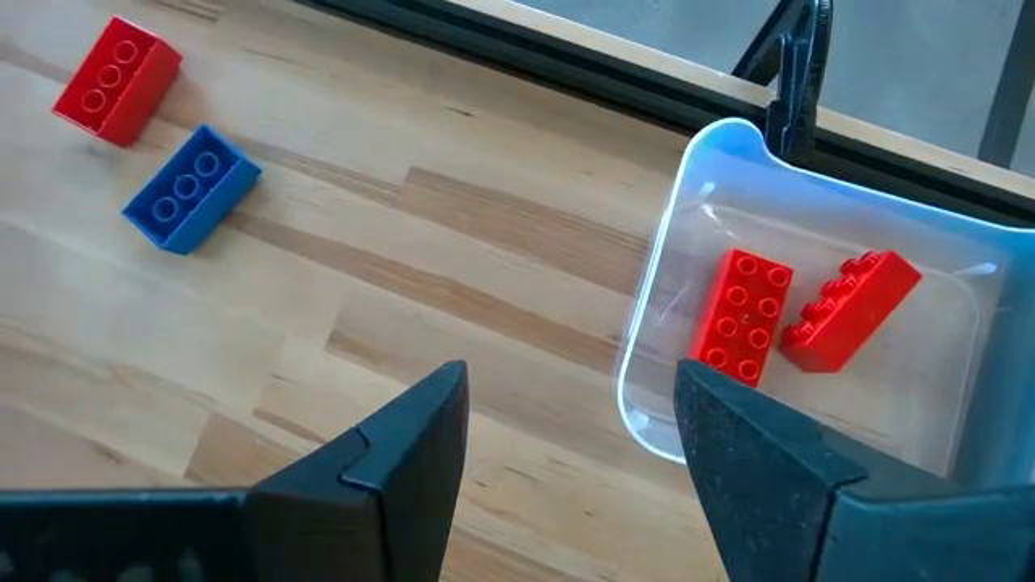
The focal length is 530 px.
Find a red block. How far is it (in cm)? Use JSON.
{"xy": [115, 80], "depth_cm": 29.3}
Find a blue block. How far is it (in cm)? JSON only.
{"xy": [191, 188], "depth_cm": 28.4}
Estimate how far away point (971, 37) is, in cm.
118.5
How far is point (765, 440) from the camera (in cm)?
7.1
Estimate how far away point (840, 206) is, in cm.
26.7
